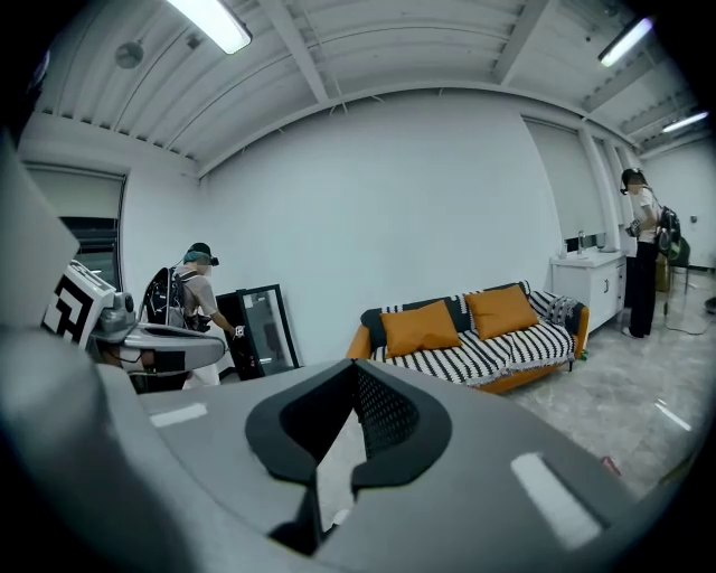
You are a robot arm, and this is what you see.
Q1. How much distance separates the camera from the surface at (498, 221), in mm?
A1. The image puts the surface at (498, 221) at a depth of 1183mm.

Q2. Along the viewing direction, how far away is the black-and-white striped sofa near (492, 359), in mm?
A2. Along the camera's viewing axis, the black-and-white striped sofa near (492, 359) is 782mm out.

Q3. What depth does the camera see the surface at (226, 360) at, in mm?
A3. The depth of the surface at (226, 360) is 1840mm.

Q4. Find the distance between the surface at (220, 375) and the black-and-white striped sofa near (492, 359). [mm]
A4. The direct distance between the surface at (220, 375) and the black-and-white striped sofa near (492, 359) works out to 2838mm.

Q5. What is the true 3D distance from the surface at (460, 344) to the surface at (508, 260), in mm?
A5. The surface at (460, 344) and the surface at (508, 260) are 913mm apart.

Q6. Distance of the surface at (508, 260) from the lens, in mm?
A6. The image puts the surface at (508, 260) at a depth of 1201mm.

